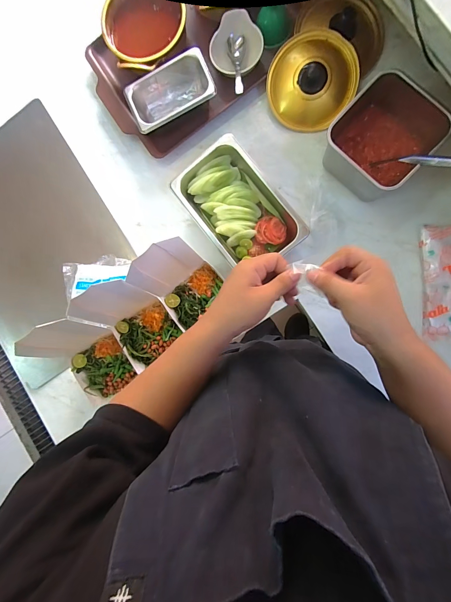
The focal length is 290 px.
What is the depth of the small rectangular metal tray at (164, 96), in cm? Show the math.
Opposite edges: (131, 112), (208, 69)
Actual span ~ 18.9 cm
Apparent span = sqrt((208 - 131)**2 + (112 - 69)**2) = 88 px
Depth = focal length * actual span / apparent span = 290 * 18.9 / 88 = 62.3 cm
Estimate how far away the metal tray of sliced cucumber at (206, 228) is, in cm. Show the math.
Opposite edges: (204, 150), (288, 252)
Actual span ~ 27.1 cm
Apparent span = sqrt((288 - 204)**2 + (252 - 150)**2) = 132 px
Depth = focal length * actual span / apparent span = 290 * 27.1 / 132 = 59.5 cm
